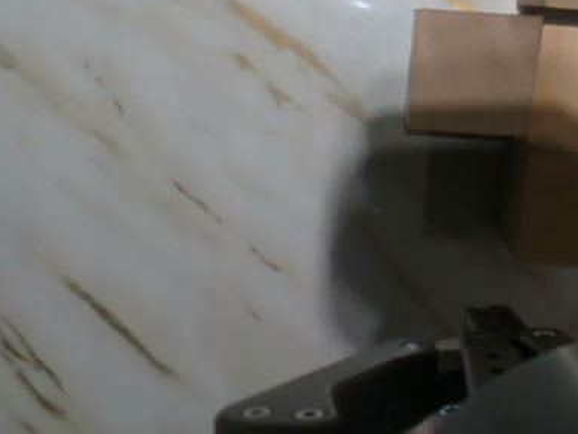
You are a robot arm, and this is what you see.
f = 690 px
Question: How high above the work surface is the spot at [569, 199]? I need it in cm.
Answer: About 5.9 cm.

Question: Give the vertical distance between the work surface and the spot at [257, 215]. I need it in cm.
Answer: About 0.0 cm.

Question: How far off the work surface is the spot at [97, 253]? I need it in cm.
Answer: About 0.0 cm.

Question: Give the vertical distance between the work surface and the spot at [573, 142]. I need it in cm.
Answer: About 5.9 cm.

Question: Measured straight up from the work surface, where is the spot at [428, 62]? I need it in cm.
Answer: About 6.0 cm.

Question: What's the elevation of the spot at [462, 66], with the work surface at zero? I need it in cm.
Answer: About 6.0 cm.

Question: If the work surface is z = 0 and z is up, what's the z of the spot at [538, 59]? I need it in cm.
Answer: About 6.0 cm.

